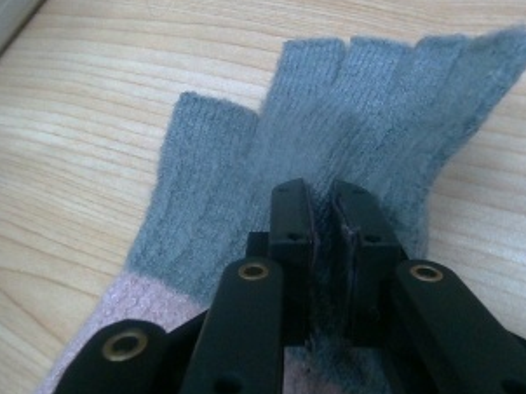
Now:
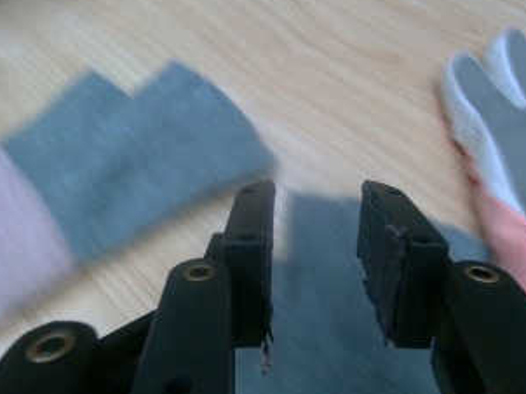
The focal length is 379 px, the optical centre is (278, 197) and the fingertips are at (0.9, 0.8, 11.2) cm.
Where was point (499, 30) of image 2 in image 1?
out of view
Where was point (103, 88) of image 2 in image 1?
[216, 112]
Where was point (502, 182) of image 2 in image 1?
out of view
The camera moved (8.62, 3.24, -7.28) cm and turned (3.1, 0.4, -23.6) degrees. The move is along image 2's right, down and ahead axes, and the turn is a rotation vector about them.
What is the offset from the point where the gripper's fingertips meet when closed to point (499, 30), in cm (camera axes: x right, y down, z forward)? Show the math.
Same point in image 1: out of view, so can't triangulate
Estimated depth ≈ 25.7 cm
Right of the camera ≈ 15.1 cm
Down from the camera ≈ -11.5 cm
From the fingertips = (right, down, depth) - fingertips = (15.1, -11.5, 25.7) - (0.9, 0.8, 11.2) = (14.2, -12.3, 14.5) cm
Would closing now pinch that exact spot? no
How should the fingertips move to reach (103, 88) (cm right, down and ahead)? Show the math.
Same point in image 1: (216, 112)
Lens distortion: small
Corrected for the turn = (216, 112) rotated by (-3.1, -0.4, 23.6) degrees = (249, 115)
Parallax in x = 249 - 103 = 146 px
Pixels from centre = 249 - 278 = -29 px
Depth = (focal length * move right - pixels from centre * move ahead) / parallax = (379 * 8.62 - (-29) * (-7.28)) / 146 = (3266.98 - 211.12) / 146 = 3055.86 / 146 = 20.9 cm
Right of the camera = (x - centre x) * depth / focal length = (103 - 278) * 20.9 / 379 = -9.7 cm
Down from the camera = (y - centre y) * depth / focal length = (88 - 197) * 20.9 / 379 = -6.0 cm
From the fingertips = (right, down, depth) - fingertips = (-9.7, -6.0, 20.9) - (0.9, 0.8, 11.2) = (-10.6, -6.8, 9.7) cm
Would closing now pinch that exact spot? no
